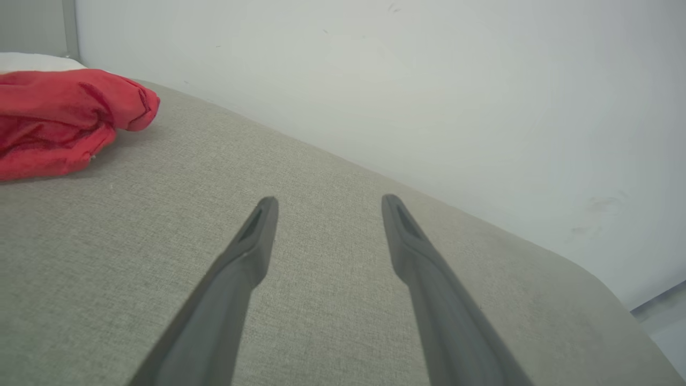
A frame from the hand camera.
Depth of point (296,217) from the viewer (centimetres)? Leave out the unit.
29.6
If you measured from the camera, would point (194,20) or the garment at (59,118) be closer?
garment at (59,118)
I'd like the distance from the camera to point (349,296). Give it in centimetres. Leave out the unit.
24.5
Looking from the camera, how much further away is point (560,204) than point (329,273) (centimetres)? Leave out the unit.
43.4
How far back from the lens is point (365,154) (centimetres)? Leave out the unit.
66.2
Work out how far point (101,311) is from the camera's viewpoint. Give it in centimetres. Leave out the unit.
16.4
